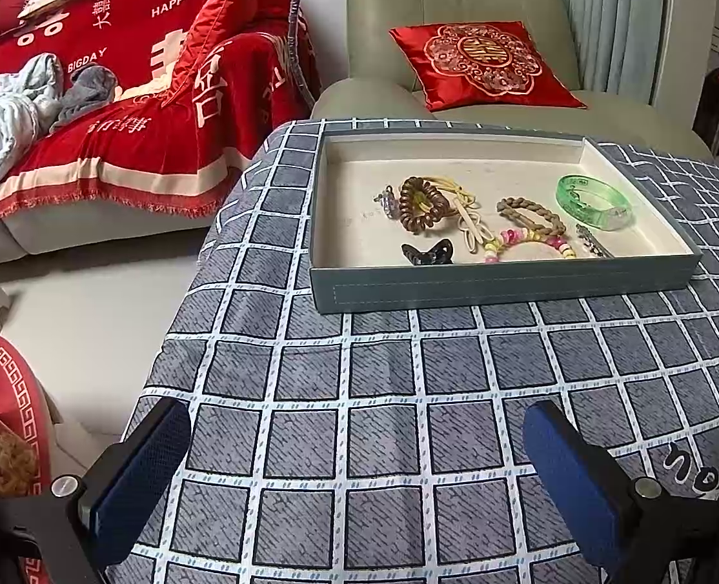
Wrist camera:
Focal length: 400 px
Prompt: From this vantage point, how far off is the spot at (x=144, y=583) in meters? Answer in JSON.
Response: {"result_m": 0.123}

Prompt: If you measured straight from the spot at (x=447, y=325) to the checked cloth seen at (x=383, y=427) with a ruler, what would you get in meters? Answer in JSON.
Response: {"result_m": 0.075}

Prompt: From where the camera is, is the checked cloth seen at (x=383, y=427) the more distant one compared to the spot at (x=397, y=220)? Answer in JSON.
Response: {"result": false}

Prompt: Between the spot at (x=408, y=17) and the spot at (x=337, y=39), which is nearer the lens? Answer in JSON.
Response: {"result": "spot at (x=408, y=17)"}

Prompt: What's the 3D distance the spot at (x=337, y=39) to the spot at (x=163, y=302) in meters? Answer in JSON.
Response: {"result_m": 1.206}

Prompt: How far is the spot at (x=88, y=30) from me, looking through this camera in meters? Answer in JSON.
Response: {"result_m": 1.031}

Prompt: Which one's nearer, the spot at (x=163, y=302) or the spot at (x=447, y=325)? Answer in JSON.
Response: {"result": "spot at (x=447, y=325)"}

